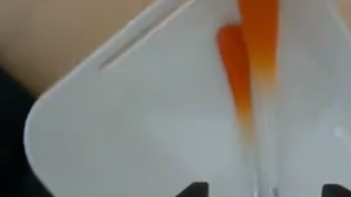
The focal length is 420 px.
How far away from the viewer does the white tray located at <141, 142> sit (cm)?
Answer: 24.8
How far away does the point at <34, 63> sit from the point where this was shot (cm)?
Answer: 25.0
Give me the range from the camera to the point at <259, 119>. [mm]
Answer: 236
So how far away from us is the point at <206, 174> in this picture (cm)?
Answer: 24.8
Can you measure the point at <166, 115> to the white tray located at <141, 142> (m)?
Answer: 0.022
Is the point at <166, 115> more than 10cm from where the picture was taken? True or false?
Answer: True
